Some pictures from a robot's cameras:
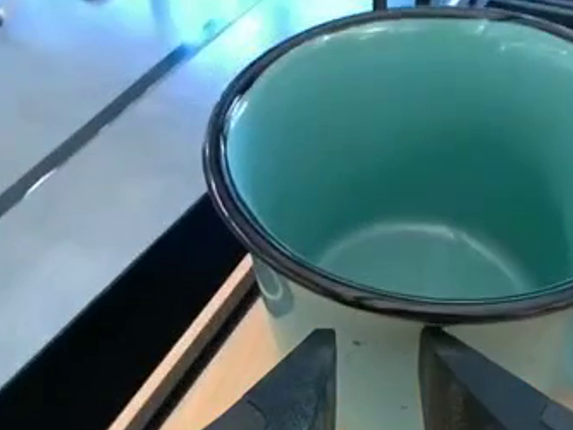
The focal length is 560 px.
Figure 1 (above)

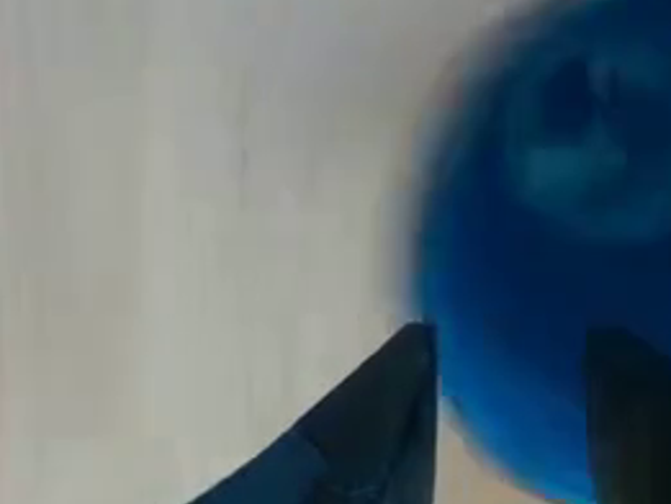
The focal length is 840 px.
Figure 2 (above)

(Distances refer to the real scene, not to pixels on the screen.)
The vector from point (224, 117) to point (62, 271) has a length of 0.07 metres.
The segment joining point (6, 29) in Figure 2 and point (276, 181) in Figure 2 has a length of 0.08 metres.
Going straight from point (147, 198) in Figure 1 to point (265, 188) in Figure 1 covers 1.45 metres.
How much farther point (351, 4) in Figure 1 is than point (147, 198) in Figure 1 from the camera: 0.68 metres.
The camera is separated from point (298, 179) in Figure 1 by 0.17 metres.
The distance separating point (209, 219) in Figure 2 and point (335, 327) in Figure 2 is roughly 0.04 metres.
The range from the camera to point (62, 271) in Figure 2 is 0.24 metres.
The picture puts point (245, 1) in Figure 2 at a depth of 0.21 metres.
